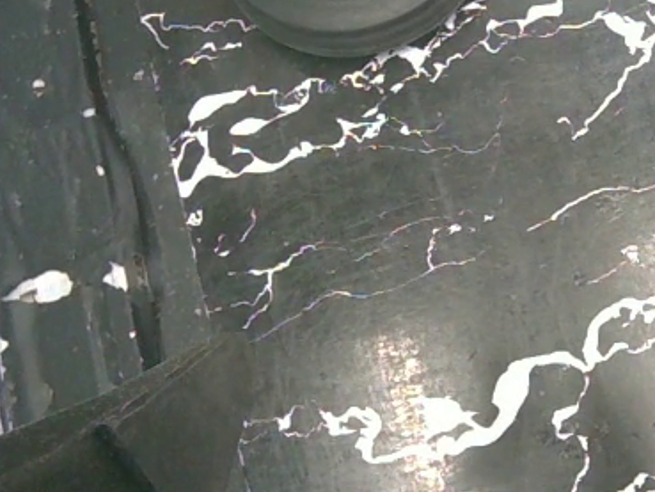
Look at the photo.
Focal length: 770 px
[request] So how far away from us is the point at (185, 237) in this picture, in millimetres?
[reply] about 328 mm
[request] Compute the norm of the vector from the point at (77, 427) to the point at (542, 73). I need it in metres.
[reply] about 0.234 m
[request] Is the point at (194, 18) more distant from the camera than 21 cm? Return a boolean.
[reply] true
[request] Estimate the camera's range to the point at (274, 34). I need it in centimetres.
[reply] about 32.2 cm
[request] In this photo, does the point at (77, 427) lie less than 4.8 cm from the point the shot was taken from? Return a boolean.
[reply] false
